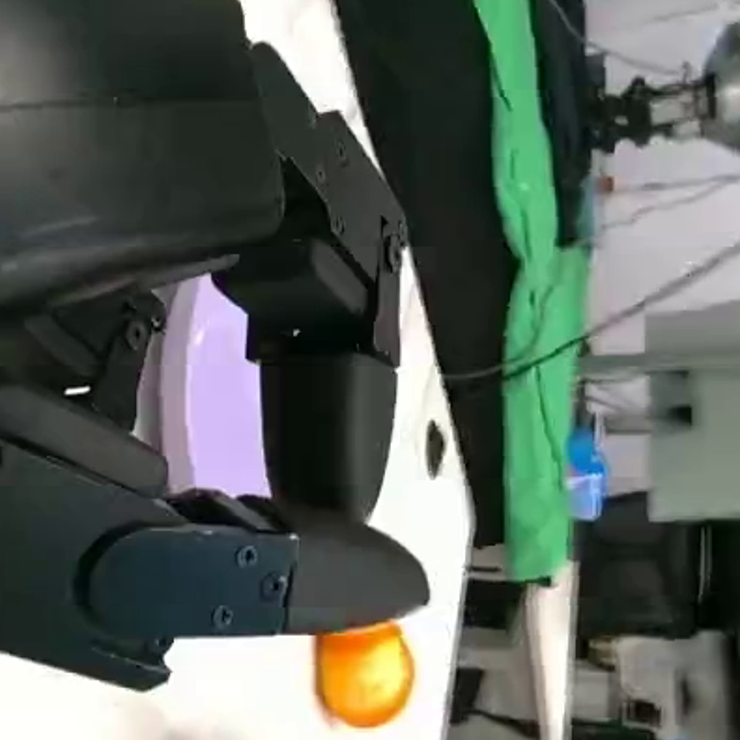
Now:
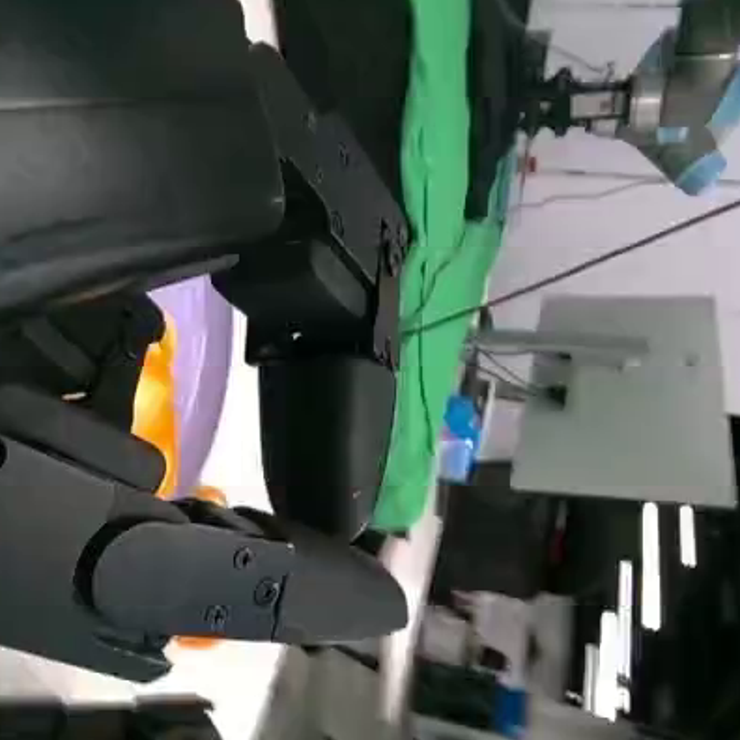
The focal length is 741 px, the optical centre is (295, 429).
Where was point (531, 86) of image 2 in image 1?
[599, 107]
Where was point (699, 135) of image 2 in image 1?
out of view
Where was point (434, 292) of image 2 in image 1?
[545, 322]
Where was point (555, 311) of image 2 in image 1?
[664, 328]
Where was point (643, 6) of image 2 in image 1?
[702, 9]
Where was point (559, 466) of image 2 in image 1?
[701, 488]
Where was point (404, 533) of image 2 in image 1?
[548, 582]
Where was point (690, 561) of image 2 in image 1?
out of view
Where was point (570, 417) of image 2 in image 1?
[700, 436]
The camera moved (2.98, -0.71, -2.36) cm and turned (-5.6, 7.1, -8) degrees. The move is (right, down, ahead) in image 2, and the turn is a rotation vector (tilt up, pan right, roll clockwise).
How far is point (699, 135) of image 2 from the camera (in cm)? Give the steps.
Same point in image 1: out of view, so can't triangulate
Estimated depth: about 109.8 cm
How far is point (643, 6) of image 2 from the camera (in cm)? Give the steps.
Same point in image 1: (702, 9)
Lens distortion: too large to triangulate
Estimated depth: about 161.2 cm
